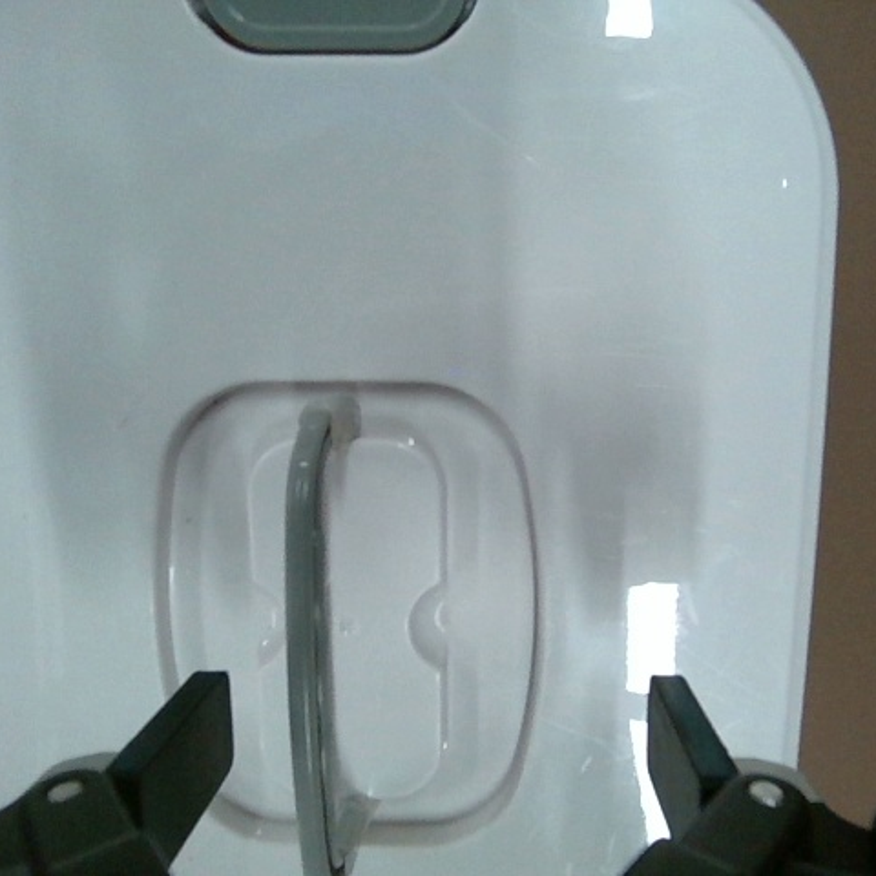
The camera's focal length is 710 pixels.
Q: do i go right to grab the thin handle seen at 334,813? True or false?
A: false
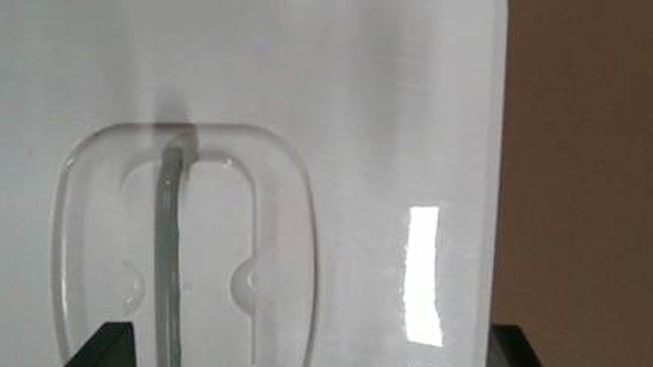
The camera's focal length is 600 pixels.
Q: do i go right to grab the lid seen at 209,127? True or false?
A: false
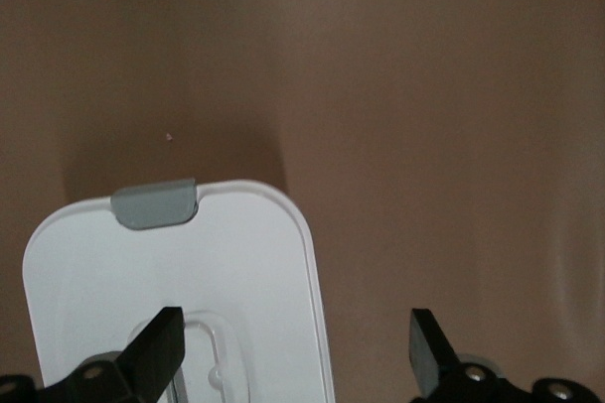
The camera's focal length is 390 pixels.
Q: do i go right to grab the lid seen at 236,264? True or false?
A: false
